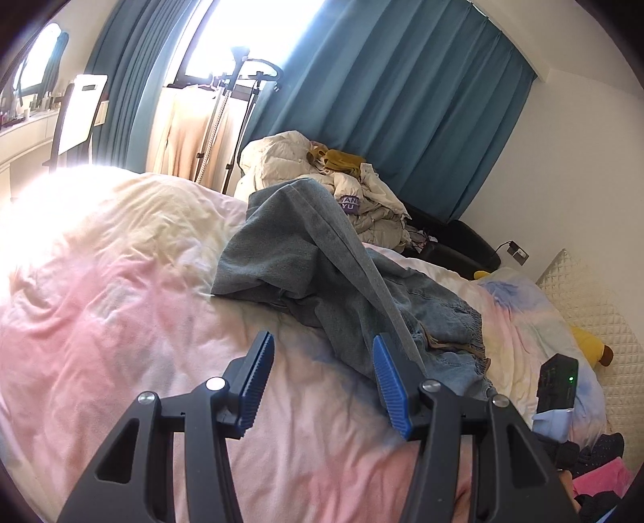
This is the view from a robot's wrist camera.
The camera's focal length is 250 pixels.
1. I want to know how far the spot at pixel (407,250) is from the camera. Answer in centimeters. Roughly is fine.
Approx. 134 centimeters.
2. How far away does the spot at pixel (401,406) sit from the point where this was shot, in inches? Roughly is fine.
Approx. 3 inches.
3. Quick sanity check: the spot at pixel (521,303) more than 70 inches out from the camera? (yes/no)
No.
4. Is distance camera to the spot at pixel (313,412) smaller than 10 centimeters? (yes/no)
No.
